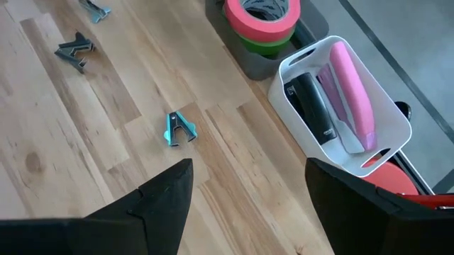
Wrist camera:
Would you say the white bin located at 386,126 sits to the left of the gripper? no
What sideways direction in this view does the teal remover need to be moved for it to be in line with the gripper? right
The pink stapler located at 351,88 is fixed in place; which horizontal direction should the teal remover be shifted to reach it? right
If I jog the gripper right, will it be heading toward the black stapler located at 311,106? yes
